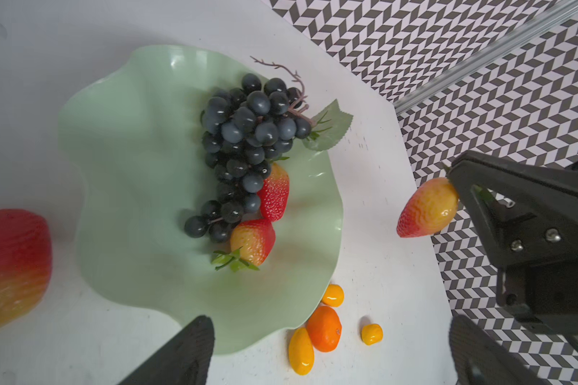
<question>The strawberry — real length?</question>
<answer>about 0.050 m</answer>
